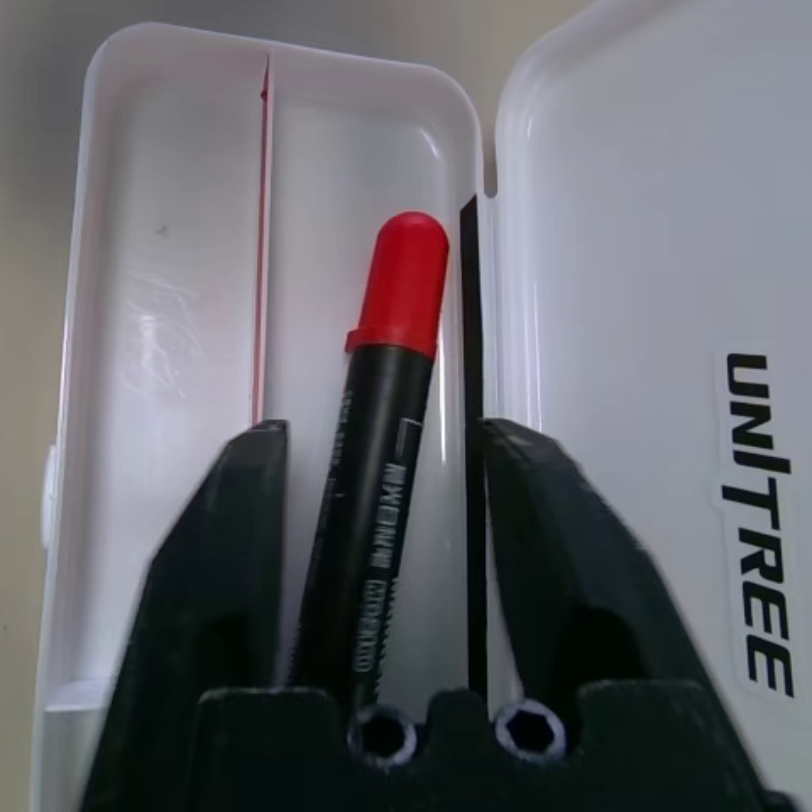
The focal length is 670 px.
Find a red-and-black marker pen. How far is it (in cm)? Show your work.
Position in the image: (376, 440)
Edges: (331, 455), (415, 469)
Size in pixels = √((415 - 331)² + (469 - 455)²) = 85 px
True size ≈ 1.6 cm
Depth = focal length × true size / size in pixels = 670 × 1.6 / 85 = 12.6 cm
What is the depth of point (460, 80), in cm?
16.2
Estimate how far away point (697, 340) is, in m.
0.12
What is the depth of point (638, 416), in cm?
12.3
